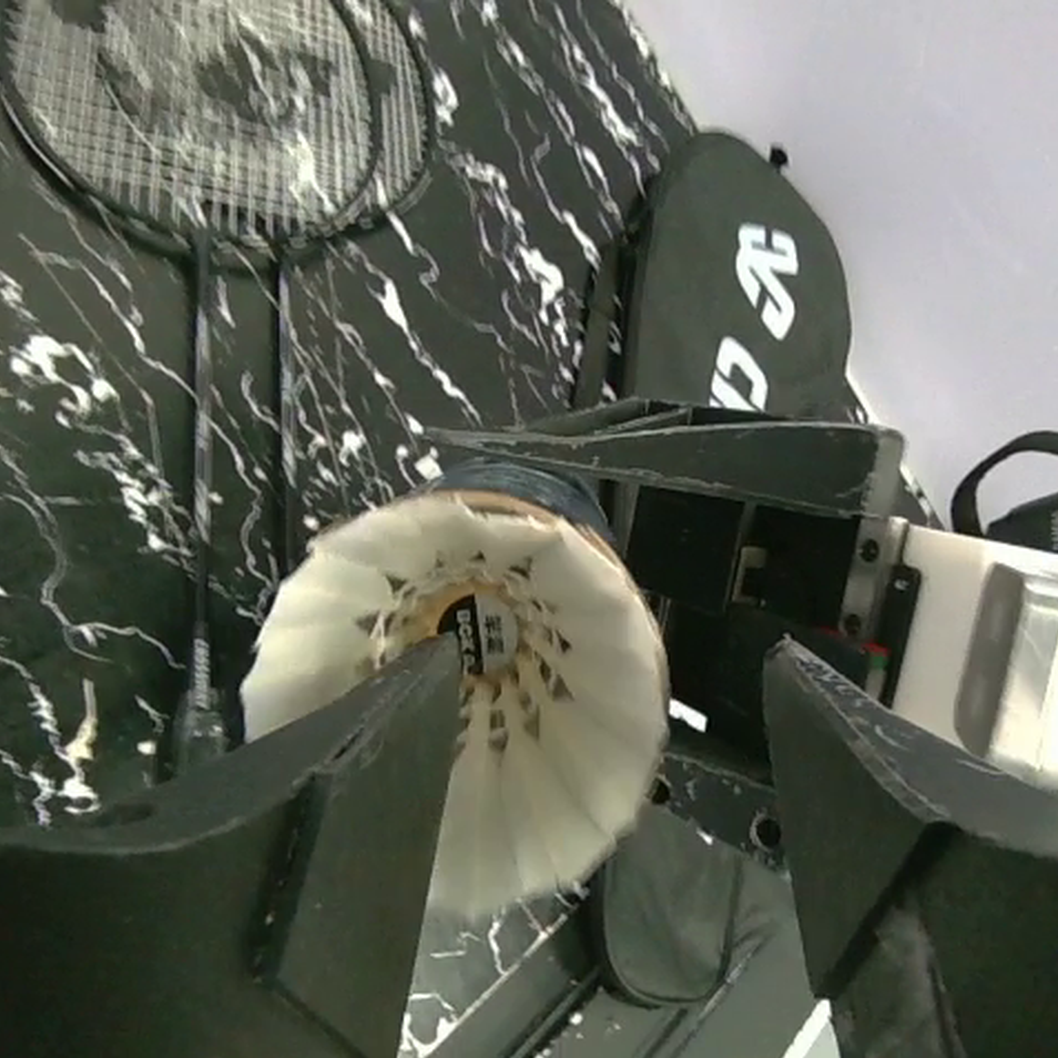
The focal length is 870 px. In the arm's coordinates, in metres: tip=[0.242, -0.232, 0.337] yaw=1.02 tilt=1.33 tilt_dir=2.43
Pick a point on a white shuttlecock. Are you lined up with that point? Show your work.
White shuttlecock: pixel (560, 748)
Where the gripper would land, going straight down: (608, 652)
Error right in the picture ≈ 0.000 m
Error up in the picture ≈ -0.014 m
Picture right, in the arm's axes = (cos(yaw), sin(yaw)) = (cos(1.02), sin(1.02)) = (0.523, 0.852)
Picture up, in the arm's axes = (-sin(yaw), cos(yaw)) = (-0.852, 0.523)
Move = error right · picture right + error up · picture up = 0.000 · (0.523, 0.852) + (-0.014) · (-0.852, 0.523) = (0.012, -0.007) m
Target = tip + move = (0.242, -0.232) + (0.012, -0.007) = (0.254, -0.239) m
Length of the move = √(0.012² + (-0.007)²) = 0.014 m
Lined up (within 0.02 m)? 0.014 < 0.02, so yes
